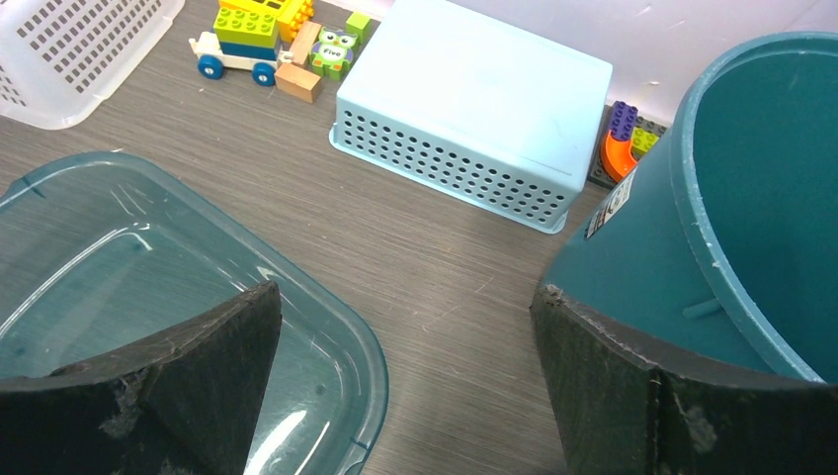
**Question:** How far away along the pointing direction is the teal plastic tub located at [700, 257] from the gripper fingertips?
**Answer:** ~3 cm

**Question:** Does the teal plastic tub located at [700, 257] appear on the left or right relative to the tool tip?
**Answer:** right

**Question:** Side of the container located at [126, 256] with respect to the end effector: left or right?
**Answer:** left

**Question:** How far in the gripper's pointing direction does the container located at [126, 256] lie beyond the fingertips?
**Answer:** ~18 cm

